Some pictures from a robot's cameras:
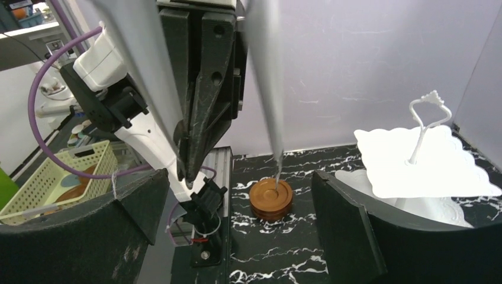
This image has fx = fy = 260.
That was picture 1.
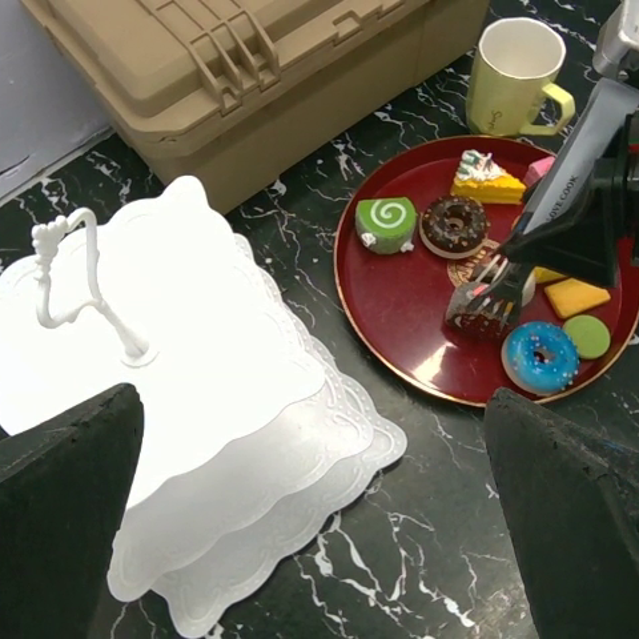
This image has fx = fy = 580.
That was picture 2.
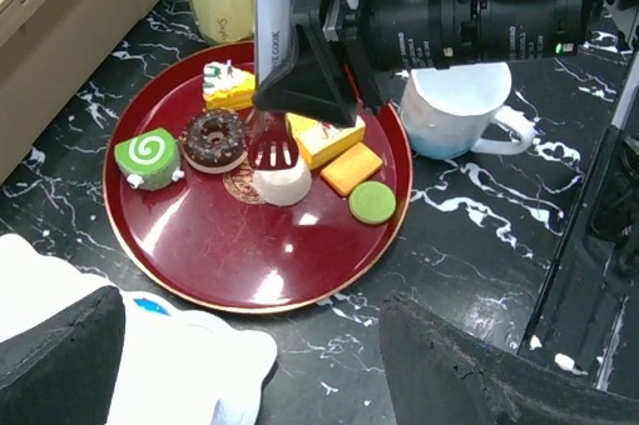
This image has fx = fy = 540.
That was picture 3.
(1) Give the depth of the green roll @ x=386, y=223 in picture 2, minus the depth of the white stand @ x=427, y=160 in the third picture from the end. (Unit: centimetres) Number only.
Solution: 20.2
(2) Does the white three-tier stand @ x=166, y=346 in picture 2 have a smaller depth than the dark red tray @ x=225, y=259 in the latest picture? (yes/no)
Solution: Yes
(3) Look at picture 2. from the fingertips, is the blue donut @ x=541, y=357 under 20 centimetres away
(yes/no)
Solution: No
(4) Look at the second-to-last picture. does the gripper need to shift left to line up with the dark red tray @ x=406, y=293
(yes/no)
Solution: No
